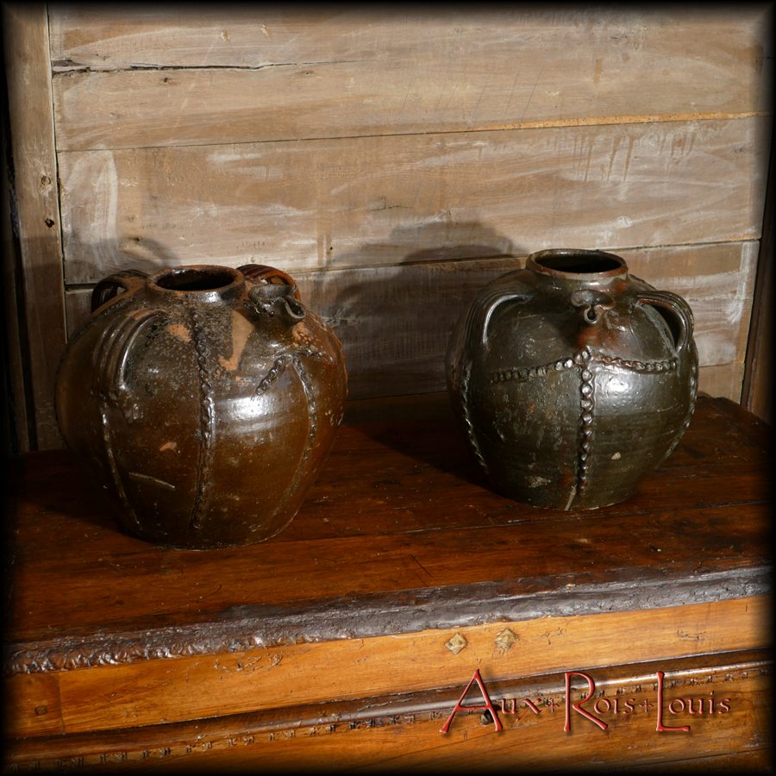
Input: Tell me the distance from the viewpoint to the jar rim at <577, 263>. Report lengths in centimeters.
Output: Its depth is about 200.3 centimeters.
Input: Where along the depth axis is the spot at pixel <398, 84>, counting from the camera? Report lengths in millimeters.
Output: Close to 2050 millimeters.
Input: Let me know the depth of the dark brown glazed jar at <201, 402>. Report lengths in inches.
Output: Close to 68.7 inches.
